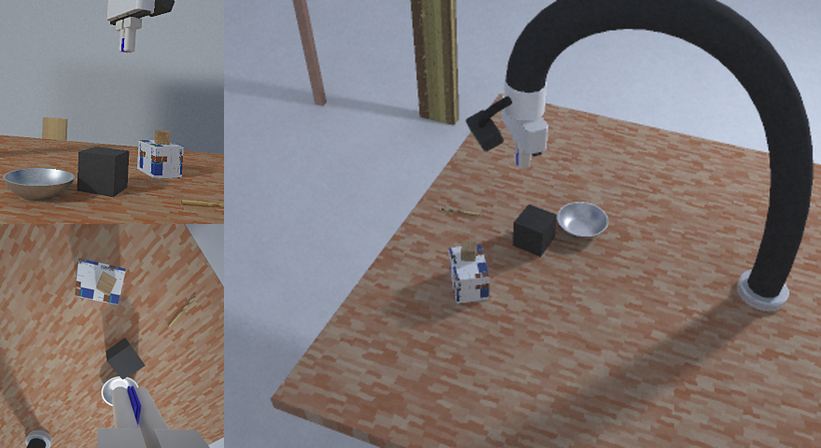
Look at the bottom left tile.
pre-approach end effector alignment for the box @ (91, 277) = 0.041 meters left; 0.119 meters up.
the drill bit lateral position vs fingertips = 0.164 meters right.
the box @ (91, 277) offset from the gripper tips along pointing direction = 0.167 meters.
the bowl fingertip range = 0.275 meters.
